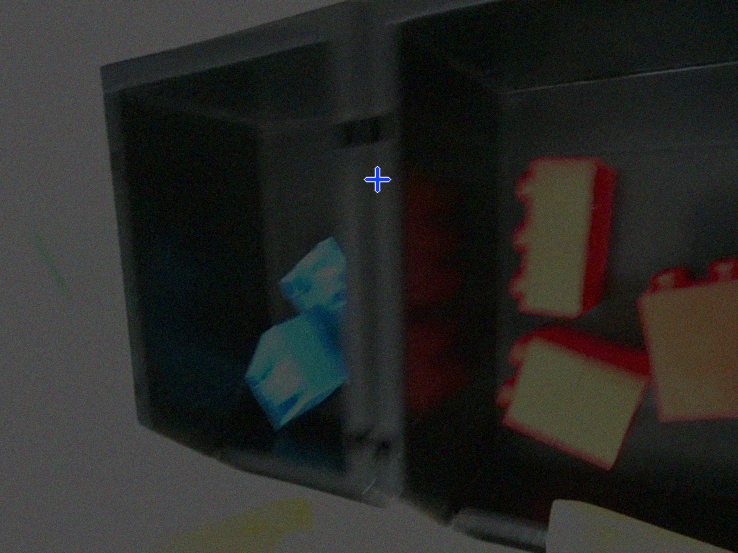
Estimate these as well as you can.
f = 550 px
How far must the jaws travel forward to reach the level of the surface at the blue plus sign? 83 millimeters
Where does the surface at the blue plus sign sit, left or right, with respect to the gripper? left
